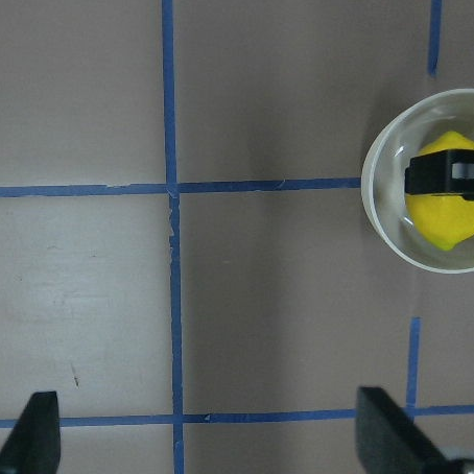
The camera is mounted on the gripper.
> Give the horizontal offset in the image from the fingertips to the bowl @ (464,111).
Right by 9.4 inches
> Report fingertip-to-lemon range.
About 13.4 inches
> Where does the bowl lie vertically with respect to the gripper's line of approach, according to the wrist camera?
Up by 4.9 inches
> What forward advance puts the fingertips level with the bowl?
About 10.6 inches
